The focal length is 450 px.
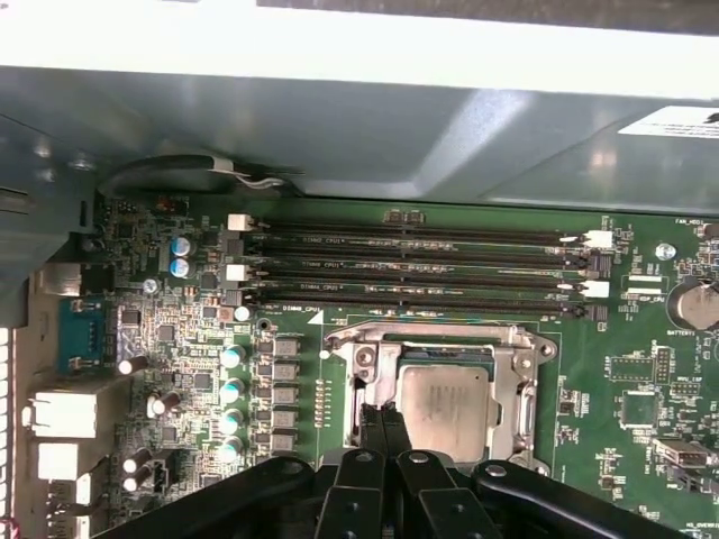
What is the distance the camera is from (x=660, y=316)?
0.665ft

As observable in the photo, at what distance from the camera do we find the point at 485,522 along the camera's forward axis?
0.082 m

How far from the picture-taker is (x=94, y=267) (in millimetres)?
183

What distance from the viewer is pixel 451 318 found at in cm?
20.0

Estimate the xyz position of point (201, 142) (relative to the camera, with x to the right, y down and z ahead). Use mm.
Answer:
(-48, -42, 136)

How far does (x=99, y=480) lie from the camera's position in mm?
192

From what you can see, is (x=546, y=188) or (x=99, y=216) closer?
(x=546, y=188)

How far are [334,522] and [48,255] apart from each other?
0.427 feet

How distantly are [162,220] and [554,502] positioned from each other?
181 millimetres

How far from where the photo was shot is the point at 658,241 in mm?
202

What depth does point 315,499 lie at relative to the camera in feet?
0.345

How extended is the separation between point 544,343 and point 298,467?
13.5cm

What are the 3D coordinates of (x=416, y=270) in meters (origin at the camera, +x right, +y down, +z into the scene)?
(0.026, -0.004, 0.198)

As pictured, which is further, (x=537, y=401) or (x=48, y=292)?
(x=537, y=401)

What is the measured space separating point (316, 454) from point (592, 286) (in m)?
0.140

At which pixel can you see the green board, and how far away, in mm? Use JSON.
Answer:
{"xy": [169, 282], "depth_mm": 198}

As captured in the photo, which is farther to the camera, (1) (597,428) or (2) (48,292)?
(1) (597,428)

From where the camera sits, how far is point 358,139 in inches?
5.13
